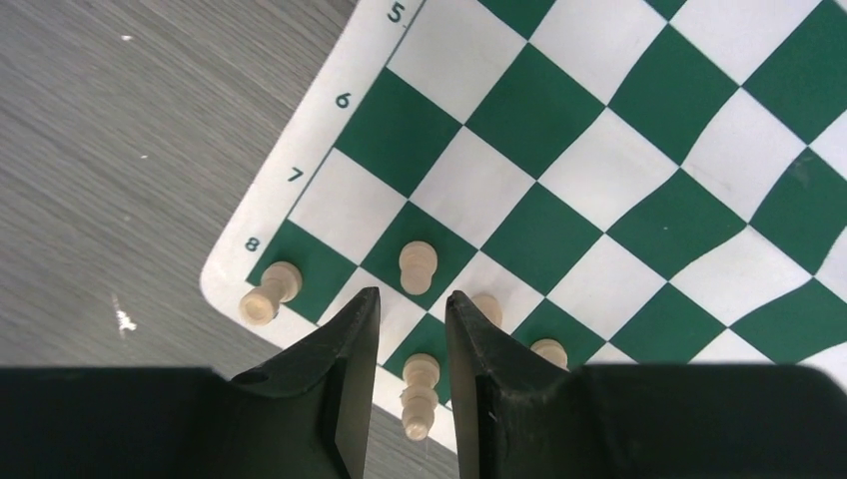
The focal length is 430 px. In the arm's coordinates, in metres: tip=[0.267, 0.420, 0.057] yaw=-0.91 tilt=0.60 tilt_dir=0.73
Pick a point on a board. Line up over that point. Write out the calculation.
Board: at (595, 142)
Spot straight below the gripper: (414, 270)
Offset right in the image ~ 0.071 m
Offset up in the image ~ 0.052 m
Image right, in the arm's axes = (cos(yaw), sin(yaw)) = (cos(-0.91), sin(-0.91)) = (0.614, -0.790)
Image up, in the arm's axes = (-sin(yaw), cos(yaw)) = (0.790, 0.614)
Move = offset right * image right + offset up * image up = 0.071 * (0.614, -0.790) + 0.052 * (0.790, 0.614) = (0.085, -0.024) m
New position = tip + move = (0.267, 0.420) + (0.085, -0.024) = (0.352, 0.396) m
Length of the move = sqrt(0.085**2 + (-0.024)**2) = 0.088 m
Already lined up (within 0.02 m)? 0.088 >= 0.02, so no
